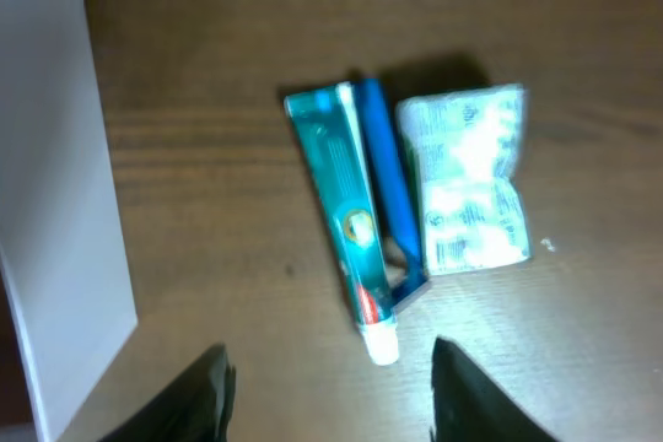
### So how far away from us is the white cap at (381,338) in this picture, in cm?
21.3 centimeters.

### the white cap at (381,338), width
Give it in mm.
The white cap at (381,338): about 17 millimeters.

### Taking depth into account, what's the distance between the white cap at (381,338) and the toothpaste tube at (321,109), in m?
I get 0.123 meters.

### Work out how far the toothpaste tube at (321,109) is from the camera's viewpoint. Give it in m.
It's about 0.196 meters away.

